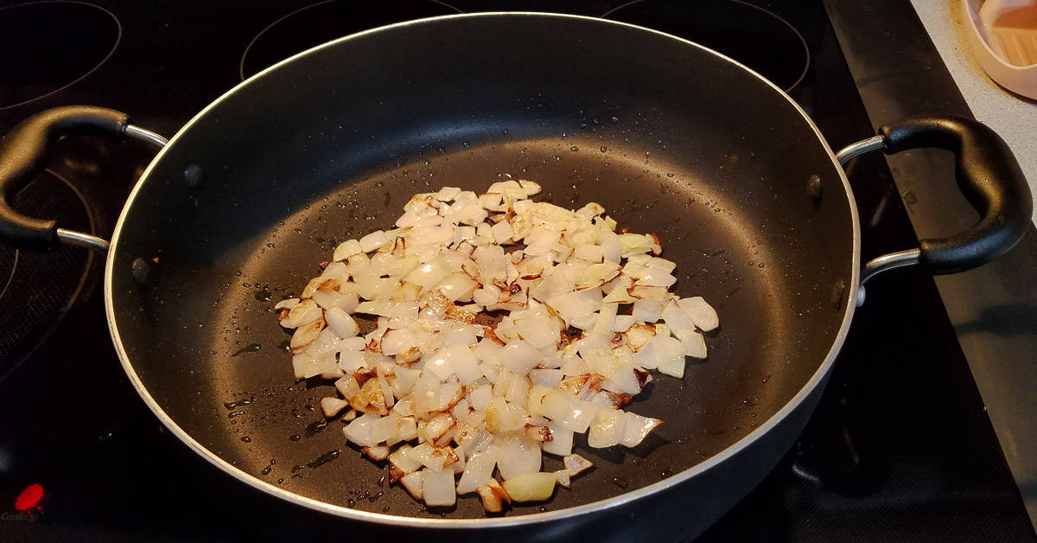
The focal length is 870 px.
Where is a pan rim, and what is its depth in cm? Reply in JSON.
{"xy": [498, 520], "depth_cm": 32.6}
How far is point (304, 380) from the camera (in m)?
0.462
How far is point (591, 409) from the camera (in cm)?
42.9
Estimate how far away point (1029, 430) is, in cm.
41.0
